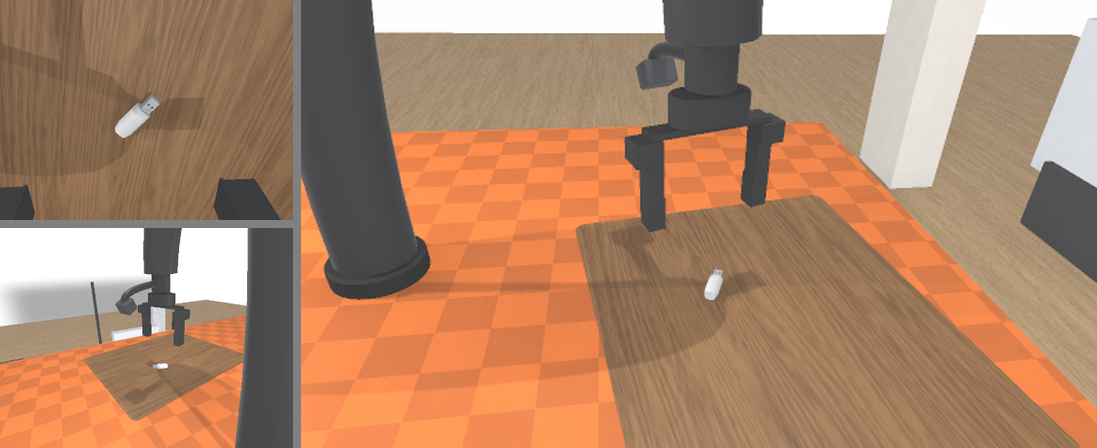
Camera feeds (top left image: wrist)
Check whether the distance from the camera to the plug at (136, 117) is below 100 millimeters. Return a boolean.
False
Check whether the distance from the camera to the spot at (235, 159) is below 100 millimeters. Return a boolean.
False
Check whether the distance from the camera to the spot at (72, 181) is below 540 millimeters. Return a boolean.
True
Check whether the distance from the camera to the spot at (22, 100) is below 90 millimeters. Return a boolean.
False
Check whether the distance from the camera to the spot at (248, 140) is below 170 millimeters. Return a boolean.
False
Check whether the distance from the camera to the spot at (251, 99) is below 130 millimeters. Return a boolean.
False
